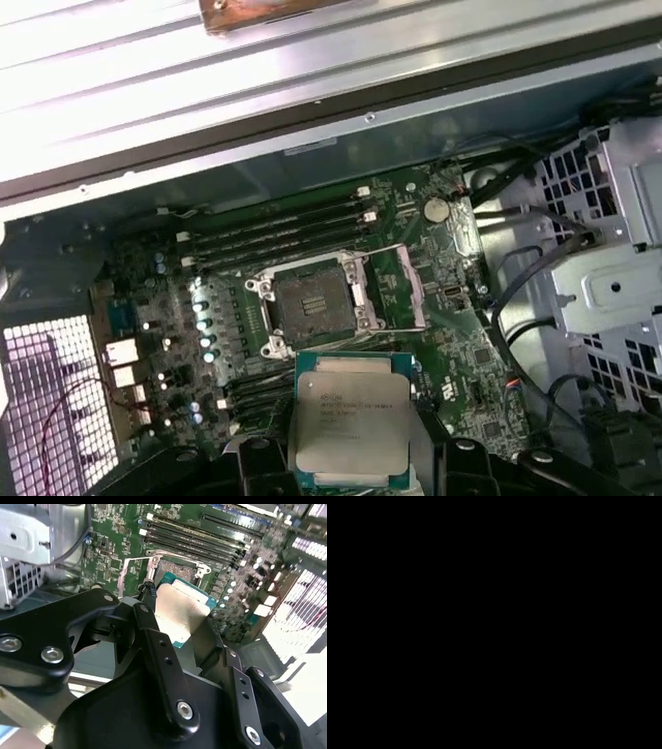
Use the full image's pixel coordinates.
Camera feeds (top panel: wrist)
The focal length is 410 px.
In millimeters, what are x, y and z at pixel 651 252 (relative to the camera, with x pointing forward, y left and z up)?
(248, -197, 1)

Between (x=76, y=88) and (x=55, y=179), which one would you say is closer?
(x=55, y=179)

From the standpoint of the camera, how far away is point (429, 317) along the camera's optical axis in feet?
1.088

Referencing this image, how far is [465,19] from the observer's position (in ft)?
1.177

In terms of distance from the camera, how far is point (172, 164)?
0.189m

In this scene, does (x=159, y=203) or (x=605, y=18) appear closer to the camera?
(x=159, y=203)

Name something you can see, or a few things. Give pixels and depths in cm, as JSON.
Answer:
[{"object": "cpu", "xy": [348, 419], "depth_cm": 15.5}, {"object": "open socket", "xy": [310, 304], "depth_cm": 33.3}]

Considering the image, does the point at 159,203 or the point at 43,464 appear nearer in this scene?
the point at 43,464

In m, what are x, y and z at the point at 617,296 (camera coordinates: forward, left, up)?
(0.247, -0.175, -0.026)

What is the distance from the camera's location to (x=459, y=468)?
9.8 centimetres

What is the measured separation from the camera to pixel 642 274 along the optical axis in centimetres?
24.7

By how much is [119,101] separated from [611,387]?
47.4cm

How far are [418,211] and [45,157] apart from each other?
33.3 cm

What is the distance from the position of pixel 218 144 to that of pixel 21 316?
160 millimetres

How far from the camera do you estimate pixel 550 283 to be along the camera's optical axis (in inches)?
9.97

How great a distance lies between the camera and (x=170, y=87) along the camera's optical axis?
0.368 metres

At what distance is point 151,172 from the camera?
18.9cm

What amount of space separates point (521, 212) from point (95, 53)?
406 mm
